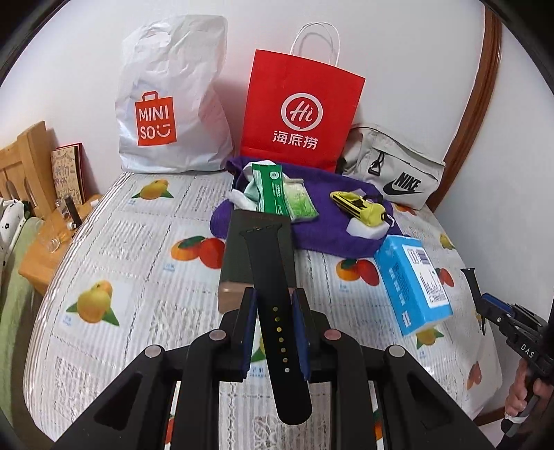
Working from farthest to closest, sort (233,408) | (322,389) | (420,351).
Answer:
(420,351) → (322,389) → (233,408)

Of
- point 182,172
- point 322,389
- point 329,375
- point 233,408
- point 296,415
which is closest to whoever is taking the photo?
point 329,375

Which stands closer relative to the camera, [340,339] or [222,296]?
[340,339]

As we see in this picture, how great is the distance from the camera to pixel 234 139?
46.6 centimetres

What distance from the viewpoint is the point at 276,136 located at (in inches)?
16.30

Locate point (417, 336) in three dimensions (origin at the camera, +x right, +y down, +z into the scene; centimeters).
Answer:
(22.7, 15.2, 25.4)

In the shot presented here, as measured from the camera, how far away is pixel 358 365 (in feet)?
0.20

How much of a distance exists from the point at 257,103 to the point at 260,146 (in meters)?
0.10

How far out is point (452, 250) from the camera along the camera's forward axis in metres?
0.45

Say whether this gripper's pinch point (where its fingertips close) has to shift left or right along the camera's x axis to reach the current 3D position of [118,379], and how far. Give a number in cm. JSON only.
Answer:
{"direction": "left", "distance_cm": 5.3}

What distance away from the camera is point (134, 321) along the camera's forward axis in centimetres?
19.6

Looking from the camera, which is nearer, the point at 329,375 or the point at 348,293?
the point at 329,375

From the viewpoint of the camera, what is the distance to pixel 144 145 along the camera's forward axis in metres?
0.32

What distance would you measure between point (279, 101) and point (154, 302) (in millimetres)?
404

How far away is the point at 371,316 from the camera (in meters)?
0.27

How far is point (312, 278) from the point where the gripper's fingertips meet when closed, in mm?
177

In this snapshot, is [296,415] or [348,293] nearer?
[296,415]

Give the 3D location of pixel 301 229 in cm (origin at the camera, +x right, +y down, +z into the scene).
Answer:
(3.9, -1.6, 30.7)

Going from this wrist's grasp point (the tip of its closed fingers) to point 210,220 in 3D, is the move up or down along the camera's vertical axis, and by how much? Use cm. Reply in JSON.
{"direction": "up", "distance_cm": 6.6}

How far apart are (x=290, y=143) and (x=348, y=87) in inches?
7.13

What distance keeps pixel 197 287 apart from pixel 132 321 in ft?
0.31

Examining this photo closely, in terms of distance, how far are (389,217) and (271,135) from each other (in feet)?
0.99

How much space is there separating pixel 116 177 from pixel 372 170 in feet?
2.52

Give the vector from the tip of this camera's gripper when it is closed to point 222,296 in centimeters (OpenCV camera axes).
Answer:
(-5.0, 2.0, 6.8)

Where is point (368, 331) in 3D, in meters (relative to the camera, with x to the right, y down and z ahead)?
(0.129, 0.124, 0.253)

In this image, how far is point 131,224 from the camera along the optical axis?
0.948ft

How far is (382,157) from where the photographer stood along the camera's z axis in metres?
0.45
